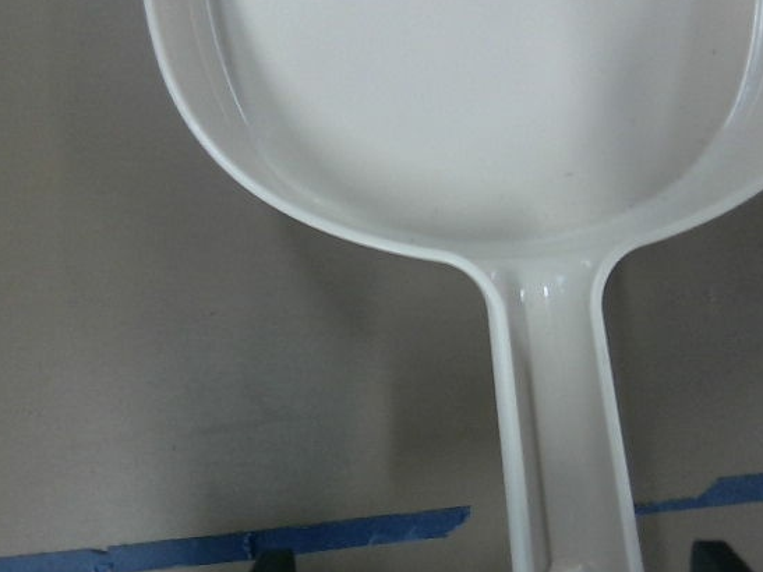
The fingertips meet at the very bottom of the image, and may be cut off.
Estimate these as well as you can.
<question>The gripper needs to line up with the handle located at column 571, row 515; what side-to-side move does that take? Answer in cm. Answer in a sentence.</question>
<answer>To line the gripper up with the handle located at column 571, row 515, it needs to move 2.0 centimeters right.</answer>
<question>vertical gripper-frame offset to the handle located at column 571, row 515? Answer in cm. Answer in a sentence.</question>
<answer>Aligning the fingers with the handle located at column 571, row 515, as seen in the wrist camera, takes a vertical move of 1.2 centimeters up.</answer>
<question>For this image, determine the depth of the handle located at column 571, row 515. Answer in cm. Answer in a sentence.</question>
<answer>The estimated depth of the handle located at column 571, row 515 from the camera is 15.9 centimeters.</answer>
